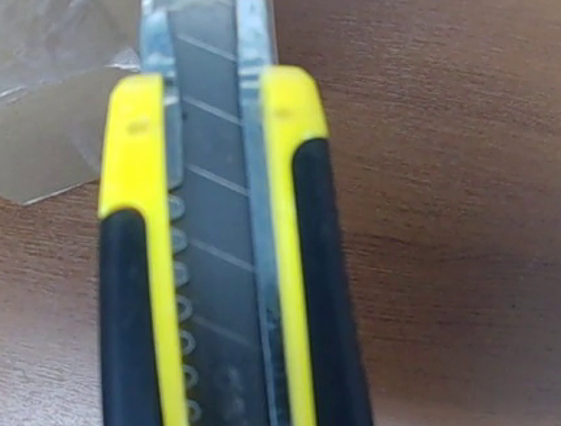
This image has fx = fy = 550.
Euclidean distance the point at (157, 199) to the point at (281, 367) (millimeters) ... 25
nearer to lens (the point at (494, 416) / the point at (281, 367)) ... point at (281, 367)
lens-to-point at (110, 0) distance (millimeters) ... 119
